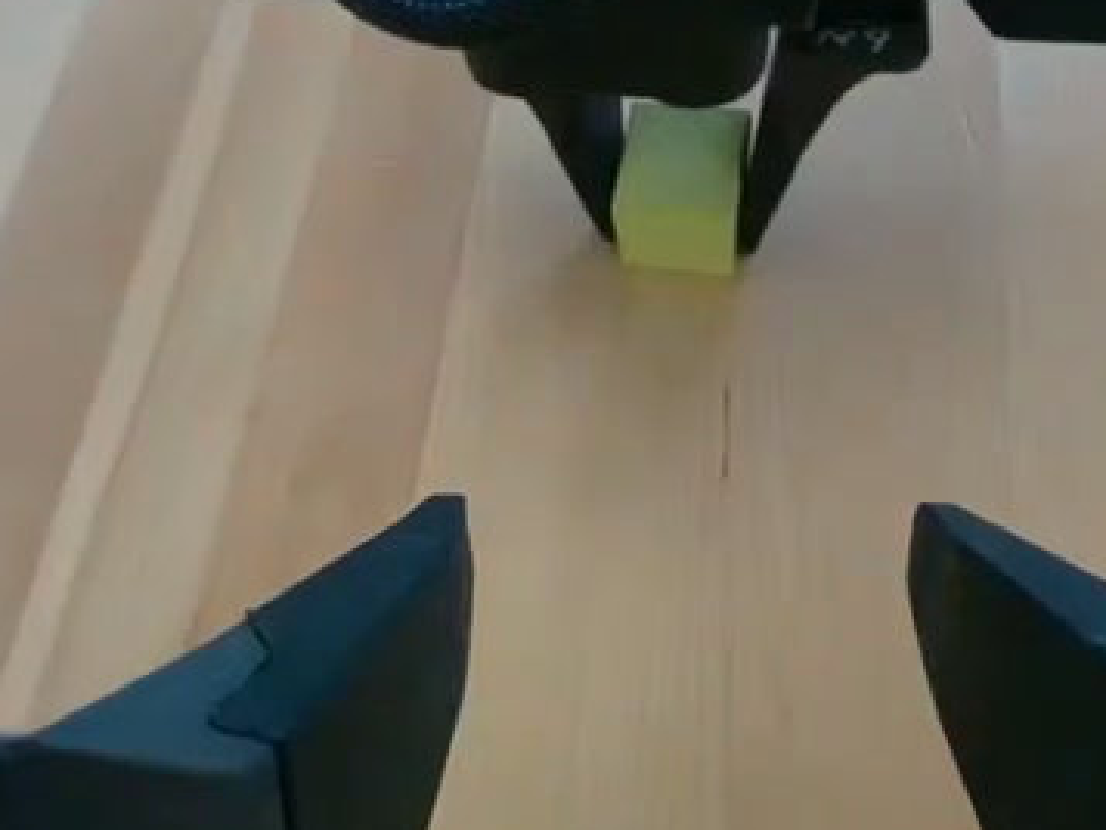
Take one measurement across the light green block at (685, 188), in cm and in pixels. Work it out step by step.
Real size ≈ 2.9 cm
Edge pixels: (619, 182), (739, 194)
Apparent size = √((739 − 619)² + (194 − 182)²) = 121 px
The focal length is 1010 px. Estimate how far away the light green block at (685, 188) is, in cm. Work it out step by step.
Depth = focal length × real size / apparent size = 1010 × 2.9 / 121 = 24.2 cm
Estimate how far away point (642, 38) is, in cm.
15.2
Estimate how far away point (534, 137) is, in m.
0.28
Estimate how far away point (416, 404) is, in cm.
25.7
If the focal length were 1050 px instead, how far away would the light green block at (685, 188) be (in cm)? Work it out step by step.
Depth = focal length × real size / apparent size = 1050 × 2.9 / 121 = 25.2 cm
